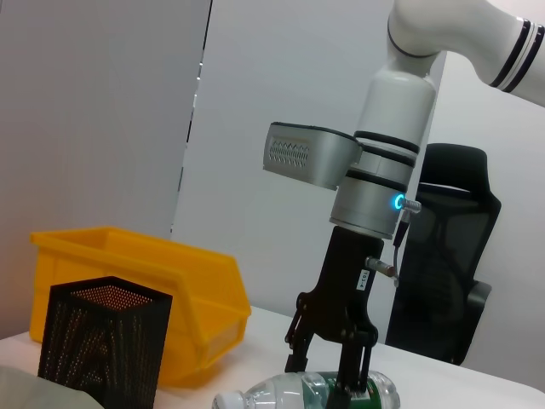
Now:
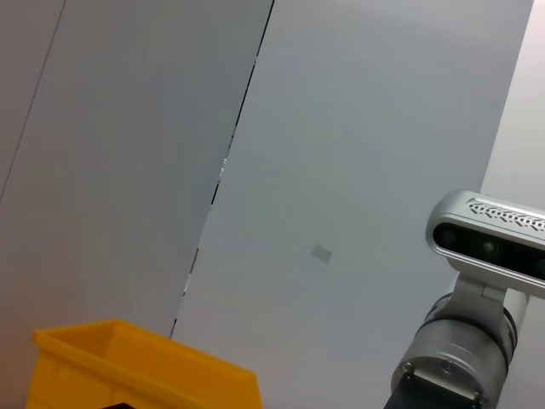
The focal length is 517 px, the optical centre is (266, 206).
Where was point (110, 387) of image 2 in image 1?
[102, 270]
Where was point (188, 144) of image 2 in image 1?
[157, 64]
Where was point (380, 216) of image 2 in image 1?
[348, 117]
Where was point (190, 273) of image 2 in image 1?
[178, 191]
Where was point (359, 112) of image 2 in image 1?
[320, 18]
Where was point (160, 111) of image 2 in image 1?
[123, 32]
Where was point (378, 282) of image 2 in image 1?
hidden
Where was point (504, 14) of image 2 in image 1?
out of view
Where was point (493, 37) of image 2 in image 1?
out of view
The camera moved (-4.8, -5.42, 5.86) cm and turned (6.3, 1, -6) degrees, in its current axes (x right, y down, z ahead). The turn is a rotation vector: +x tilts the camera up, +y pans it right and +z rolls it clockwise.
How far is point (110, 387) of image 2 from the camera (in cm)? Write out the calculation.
Match in image 1: (102, 270)
Lens distortion: small
Without the rotation = (102, 270) rotated by (-6.3, -1, 6) degrees = (80, 311)
Shift in y = 311 - 387 = -76 px
Pixels from centre = 311 - 206 = 105 px
Depth = (focal length * move down - pixels from centre * move ahead) / shift = (517 * (-5.42) - 105 * 5.86) / (-76) = (-2802.14 - 615.3) / (-76) = -3417.44 / (-76) = 45.0 cm
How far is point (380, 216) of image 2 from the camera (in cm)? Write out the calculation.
Match in image 1: (348, 117)
Lens distortion: small
Without the rotation = (348, 117) rotated by (-6.3, -1, 6) degrees = (344, 183)
Shift in x = 344 - 380 = -36 px
Pixels from centre = 344 - 266 = 78 px
Depth = (focal length * move right - pixels from centre * move ahead) / shift = (517 * (-4.8) - 78 * 5.86) / (-36) = (-2481.6 - 457.08) / (-36) = -2938.68 / (-36) = 81.6 cm
